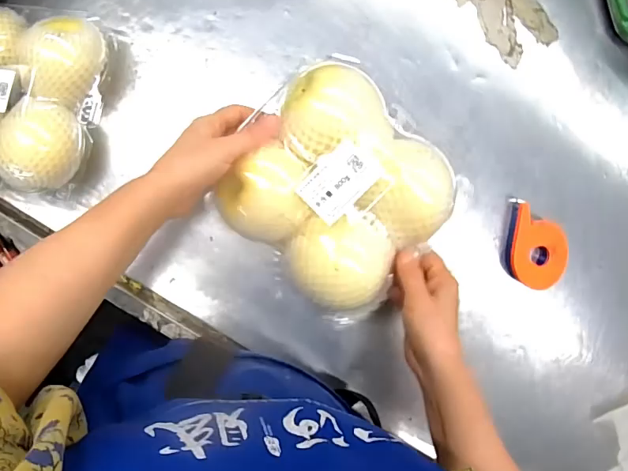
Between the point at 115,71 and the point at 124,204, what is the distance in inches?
8.41

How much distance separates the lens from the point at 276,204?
412mm

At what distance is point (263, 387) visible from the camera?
34.8cm

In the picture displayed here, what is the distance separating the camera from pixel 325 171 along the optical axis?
39.3 centimetres

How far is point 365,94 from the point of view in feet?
1.339

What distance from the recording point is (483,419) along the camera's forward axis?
0.374 meters

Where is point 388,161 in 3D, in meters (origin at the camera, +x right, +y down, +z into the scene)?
(0.063, -0.062, 0.400)

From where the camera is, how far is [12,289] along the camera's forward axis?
0.262 m

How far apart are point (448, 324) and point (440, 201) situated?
0.343ft

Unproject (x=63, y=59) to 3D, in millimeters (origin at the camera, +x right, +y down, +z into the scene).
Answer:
(-215, -170, 382)

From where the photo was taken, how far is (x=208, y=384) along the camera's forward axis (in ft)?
1.105

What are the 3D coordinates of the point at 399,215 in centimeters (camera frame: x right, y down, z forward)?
(7.2, -1.8, 40.4)

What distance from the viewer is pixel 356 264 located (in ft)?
1.387

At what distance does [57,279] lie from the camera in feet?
0.923
